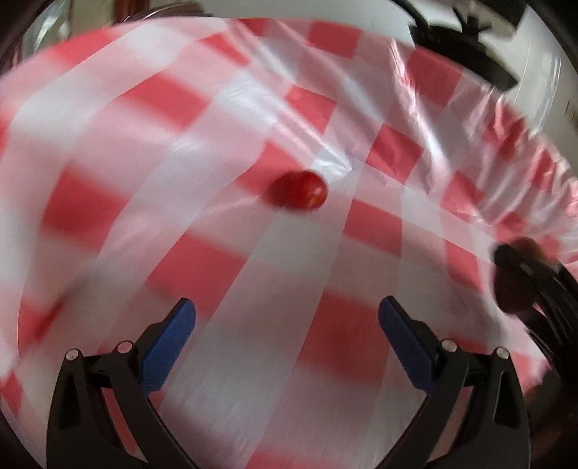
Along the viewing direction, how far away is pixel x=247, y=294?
Approximately 13.8 centimeters.
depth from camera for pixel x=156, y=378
Approximately 6.0 centimeters.
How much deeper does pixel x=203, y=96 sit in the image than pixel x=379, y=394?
Approximately 3.8 centimeters.
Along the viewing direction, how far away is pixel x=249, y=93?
Approximately 16.8 centimeters.
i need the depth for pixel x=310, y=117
Approximately 21.9 centimeters.
